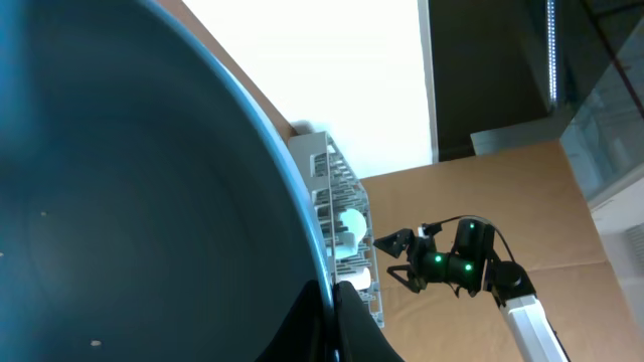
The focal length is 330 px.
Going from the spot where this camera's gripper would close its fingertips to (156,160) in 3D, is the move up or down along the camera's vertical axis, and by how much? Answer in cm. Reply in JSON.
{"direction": "up", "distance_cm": 4.2}

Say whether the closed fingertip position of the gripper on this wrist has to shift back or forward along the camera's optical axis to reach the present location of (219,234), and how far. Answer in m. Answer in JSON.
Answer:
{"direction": "forward", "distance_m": 0.034}

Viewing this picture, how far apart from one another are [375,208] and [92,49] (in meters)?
1.16

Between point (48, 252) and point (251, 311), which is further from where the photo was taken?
point (48, 252)

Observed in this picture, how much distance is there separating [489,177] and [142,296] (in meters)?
1.22

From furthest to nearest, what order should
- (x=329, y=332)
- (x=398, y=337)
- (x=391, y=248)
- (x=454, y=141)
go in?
(x=454, y=141)
(x=398, y=337)
(x=391, y=248)
(x=329, y=332)

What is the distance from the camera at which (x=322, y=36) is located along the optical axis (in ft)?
2.02

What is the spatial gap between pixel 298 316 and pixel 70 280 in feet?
0.44

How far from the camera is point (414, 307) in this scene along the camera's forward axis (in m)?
1.10

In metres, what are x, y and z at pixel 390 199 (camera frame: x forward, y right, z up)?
(1.226, 0.249, -0.066)

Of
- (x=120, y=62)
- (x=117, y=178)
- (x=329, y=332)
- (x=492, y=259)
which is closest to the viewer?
(x=329, y=332)

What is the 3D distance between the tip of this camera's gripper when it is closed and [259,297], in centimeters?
3.8

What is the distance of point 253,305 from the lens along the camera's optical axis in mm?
125

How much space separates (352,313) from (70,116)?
0.457 feet

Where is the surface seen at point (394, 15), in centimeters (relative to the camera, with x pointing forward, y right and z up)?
(58.6, 12.7, 30.0)

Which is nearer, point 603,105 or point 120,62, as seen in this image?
point 120,62

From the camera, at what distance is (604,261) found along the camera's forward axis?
3.244 ft

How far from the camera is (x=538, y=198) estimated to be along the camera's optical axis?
3.605 ft

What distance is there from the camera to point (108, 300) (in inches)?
5.72

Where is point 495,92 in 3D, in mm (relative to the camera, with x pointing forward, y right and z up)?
(1279, 673, 354)

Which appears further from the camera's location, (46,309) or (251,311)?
(46,309)

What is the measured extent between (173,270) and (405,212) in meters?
1.12

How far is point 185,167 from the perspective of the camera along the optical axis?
12.8 centimetres

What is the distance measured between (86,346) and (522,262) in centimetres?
117.9

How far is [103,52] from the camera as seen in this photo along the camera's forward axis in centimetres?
11.7

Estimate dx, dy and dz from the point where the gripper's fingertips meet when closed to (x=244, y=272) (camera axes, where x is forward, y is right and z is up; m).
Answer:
(0.031, -0.030, -0.001)

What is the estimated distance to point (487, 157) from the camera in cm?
119.3
